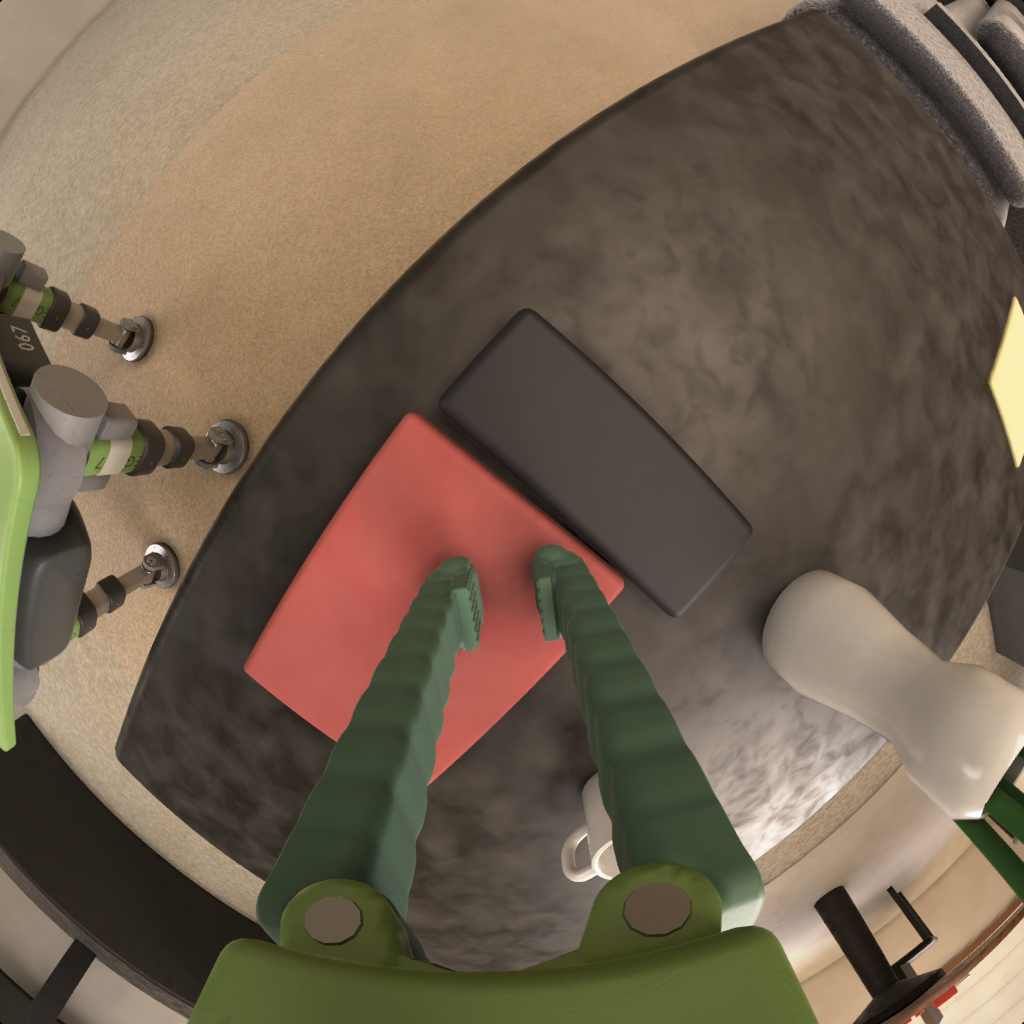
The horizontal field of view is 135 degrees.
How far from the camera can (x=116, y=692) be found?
0.77 metres

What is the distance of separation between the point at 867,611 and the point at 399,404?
323 millimetres

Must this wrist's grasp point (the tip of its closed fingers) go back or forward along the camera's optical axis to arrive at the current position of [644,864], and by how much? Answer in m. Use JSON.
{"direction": "back", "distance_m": 0.183}

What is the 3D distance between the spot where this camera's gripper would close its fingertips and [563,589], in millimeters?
54

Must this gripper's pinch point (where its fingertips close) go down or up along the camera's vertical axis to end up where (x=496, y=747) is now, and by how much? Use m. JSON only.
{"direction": "down", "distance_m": 0.133}

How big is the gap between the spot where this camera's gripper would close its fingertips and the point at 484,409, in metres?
0.10

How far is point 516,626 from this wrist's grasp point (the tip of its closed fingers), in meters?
0.03

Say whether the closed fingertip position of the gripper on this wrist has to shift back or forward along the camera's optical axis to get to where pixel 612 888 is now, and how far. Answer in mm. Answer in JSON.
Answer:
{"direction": "back", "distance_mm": 186}

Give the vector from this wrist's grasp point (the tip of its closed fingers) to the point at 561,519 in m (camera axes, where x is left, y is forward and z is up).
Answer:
(-0.033, 0.034, 0.037)

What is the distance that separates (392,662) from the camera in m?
0.13

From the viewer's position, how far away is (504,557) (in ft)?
0.79

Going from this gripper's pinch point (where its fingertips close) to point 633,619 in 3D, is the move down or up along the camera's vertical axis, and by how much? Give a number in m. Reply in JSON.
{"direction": "down", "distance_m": 0.029}

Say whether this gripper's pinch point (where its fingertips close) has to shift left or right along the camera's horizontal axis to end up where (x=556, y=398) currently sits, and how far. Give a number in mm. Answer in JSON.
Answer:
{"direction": "right", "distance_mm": 27}

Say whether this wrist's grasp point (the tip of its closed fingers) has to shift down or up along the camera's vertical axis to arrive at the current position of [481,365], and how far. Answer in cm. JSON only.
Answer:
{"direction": "up", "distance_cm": 12.2}

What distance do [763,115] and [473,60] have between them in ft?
2.36

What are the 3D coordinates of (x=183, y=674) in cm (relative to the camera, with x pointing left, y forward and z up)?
(28.3, 28.3, -14.0)

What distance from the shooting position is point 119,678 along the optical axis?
0.76 m

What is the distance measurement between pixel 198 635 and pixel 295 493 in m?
0.16

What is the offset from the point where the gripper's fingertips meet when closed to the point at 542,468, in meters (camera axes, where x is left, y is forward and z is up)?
(-0.019, 0.007, 0.066)

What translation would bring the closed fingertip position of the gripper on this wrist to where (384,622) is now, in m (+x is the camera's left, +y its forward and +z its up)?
(0.074, 0.017, -0.024)
